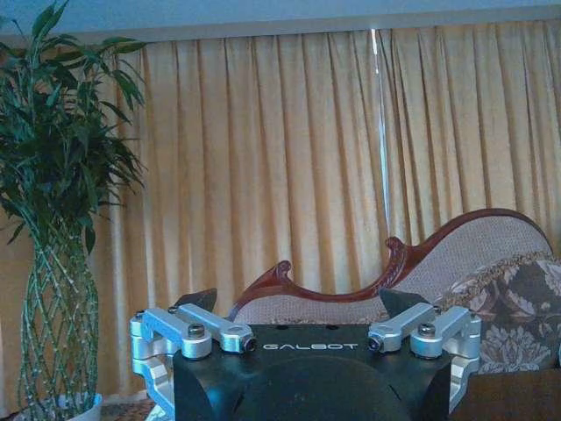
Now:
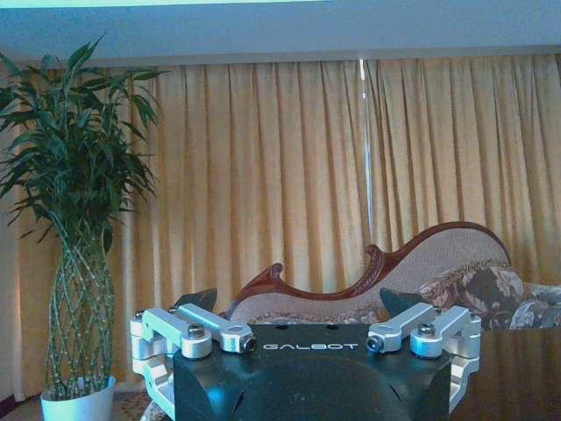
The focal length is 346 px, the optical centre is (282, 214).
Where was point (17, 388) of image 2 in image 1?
[1, 404]
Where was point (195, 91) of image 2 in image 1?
[188, 70]
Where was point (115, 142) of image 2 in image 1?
[93, 125]
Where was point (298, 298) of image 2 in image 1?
[309, 300]
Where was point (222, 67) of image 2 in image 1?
[217, 42]
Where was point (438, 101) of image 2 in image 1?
[460, 74]
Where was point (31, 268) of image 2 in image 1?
[11, 271]
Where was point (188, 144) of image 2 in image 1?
[182, 129]
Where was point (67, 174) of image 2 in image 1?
[35, 162]
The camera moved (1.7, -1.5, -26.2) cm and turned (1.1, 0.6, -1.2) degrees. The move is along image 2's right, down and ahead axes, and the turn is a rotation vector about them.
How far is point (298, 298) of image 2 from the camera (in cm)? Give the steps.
Match in image 1: (309, 300)
Lens distortion: small
Corrected for the turn = (309, 300) rotated by (-1.1, -0.6, 1.2) degrees = (304, 308)
Shift in y = 308 − 298 = 10 px
Pixels from centre = 308 − 214 = 94 px
Depth = (focal length × move down − pixels from centre × move ahead) ÷ shift = (346 × (-1.5) − 94 × (-26.2)) ÷ 10 = (-519 − (-2462.8)) ÷ 10 = 1943.8 ÷ 10 = 194.4 cm
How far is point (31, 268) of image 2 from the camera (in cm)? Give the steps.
Match in image 1: (11, 271)
Lens distortion: small
Corrected for the turn = (11, 271) rotated by (-1.1, -0.6, 1.2) degrees = (3, 273)
Shift in x = 3 − 31 = -28 px
Pixels from centre = 3 − 282 = -279 px
Depth = (focal length × move right − pixels from centre × move ahead) ÷ shift = (346 × 1.7 − (-279) × (-26.2)) ÷ (-28) = (588.2 − 7309.8) ÷ (-28) = -6721.6 ÷ (-28) = 240.1 cm
